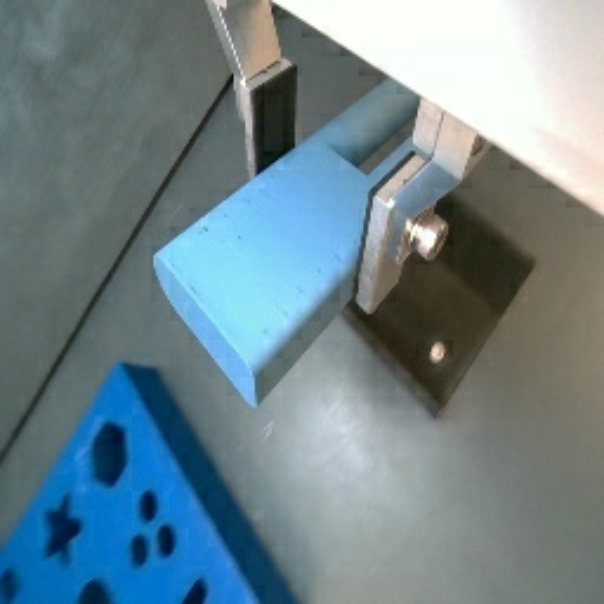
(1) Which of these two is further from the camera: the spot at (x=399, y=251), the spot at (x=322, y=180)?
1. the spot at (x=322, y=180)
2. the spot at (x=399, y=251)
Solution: 1
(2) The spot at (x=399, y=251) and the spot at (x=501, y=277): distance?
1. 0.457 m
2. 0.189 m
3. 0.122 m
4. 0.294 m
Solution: 2
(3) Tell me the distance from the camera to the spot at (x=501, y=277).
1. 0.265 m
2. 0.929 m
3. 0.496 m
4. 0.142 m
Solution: 1
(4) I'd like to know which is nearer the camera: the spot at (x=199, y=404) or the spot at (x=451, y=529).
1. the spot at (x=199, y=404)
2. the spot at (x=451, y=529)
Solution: 2
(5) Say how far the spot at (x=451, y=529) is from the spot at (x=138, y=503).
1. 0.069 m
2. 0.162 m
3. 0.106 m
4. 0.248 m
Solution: 4
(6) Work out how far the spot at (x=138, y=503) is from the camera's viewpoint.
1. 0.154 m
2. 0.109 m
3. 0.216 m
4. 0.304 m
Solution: 4
